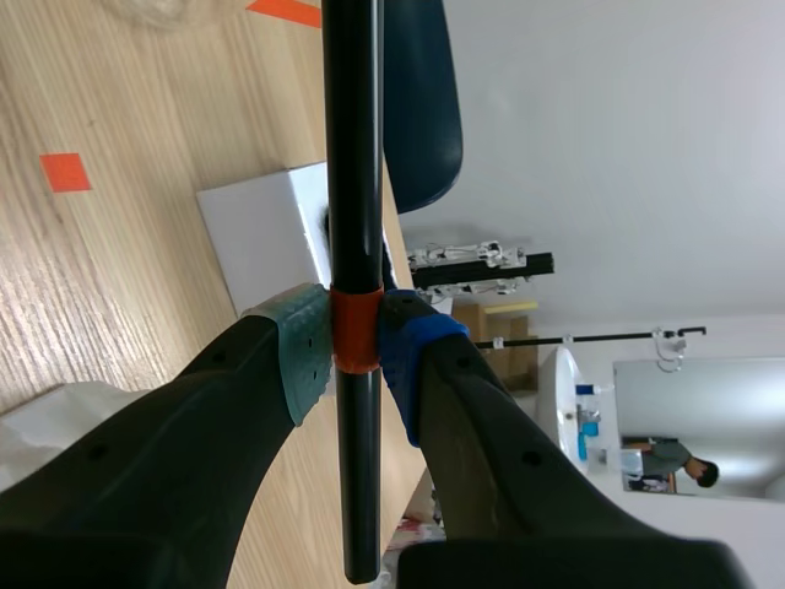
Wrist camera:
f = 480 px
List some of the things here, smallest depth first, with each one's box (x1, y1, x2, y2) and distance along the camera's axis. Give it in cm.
white plastic bag: [0, 382, 146, 492], 20.5 cm
white box: [197, 162, 331, 315], 30.2 cm
dark blue chair: [383, 0, 462, 214], 61.9 cm
white sink: [535, 347, 583, 464], 220.7 cm
wall mirror: [615, 358, 785, 502], 261.1 cm

